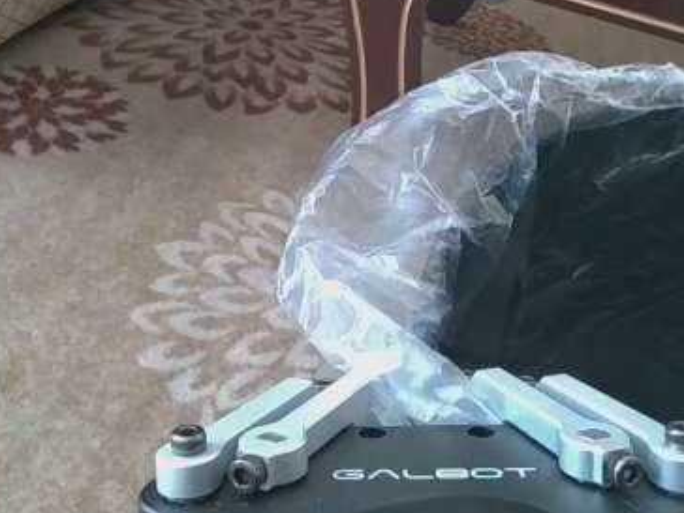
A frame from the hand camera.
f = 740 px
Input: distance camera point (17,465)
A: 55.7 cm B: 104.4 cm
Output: A
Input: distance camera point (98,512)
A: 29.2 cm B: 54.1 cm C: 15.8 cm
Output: B
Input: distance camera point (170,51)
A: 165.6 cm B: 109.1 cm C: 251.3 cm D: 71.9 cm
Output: B
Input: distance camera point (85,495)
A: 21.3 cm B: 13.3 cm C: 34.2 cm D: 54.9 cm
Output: D
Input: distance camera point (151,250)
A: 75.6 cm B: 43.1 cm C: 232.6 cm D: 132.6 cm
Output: A
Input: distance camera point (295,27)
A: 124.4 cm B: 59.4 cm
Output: A
